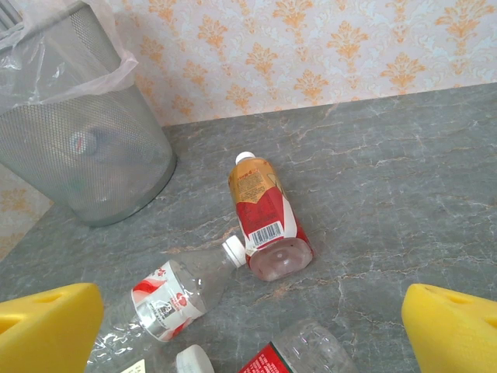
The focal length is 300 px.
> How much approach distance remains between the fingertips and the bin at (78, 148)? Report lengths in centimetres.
31.9 centimetres
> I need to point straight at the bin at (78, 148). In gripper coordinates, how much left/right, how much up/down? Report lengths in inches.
left: 9.3 inches, down: 2.4 inches
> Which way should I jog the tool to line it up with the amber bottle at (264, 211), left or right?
right
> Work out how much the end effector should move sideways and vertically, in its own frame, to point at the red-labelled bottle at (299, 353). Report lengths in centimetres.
right: 3.4 centimetres, down: 13.3 centimetres
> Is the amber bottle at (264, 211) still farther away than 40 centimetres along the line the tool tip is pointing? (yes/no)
no
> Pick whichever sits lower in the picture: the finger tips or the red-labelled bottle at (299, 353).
the red-labelled bottle at (299, 353)
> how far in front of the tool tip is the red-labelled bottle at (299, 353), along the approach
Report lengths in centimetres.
7.4 centimetres
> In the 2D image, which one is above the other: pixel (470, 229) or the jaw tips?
pixel (470, 229)
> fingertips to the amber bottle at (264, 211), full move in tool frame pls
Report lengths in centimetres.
right: 1.3 centimetres, down: 9.0 centimetres, forward: 20.0 centimetres
